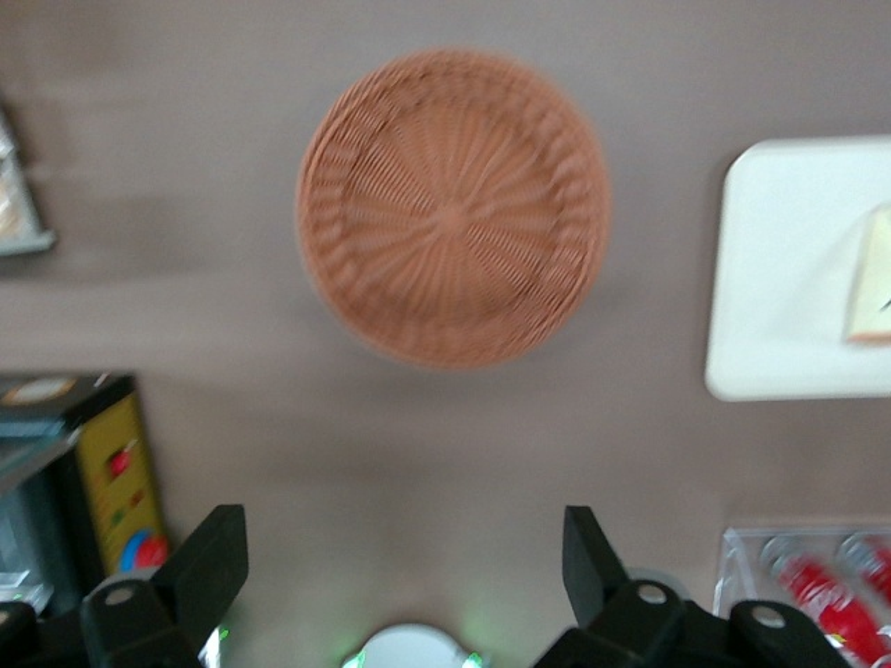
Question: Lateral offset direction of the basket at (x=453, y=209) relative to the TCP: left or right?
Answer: right

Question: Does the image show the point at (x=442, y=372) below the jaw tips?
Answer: no

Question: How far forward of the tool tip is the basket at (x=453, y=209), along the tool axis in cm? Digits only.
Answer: 40.7

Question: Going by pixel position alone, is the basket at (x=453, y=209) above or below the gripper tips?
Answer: above

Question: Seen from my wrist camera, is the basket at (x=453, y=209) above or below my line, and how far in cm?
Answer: up: 12.0

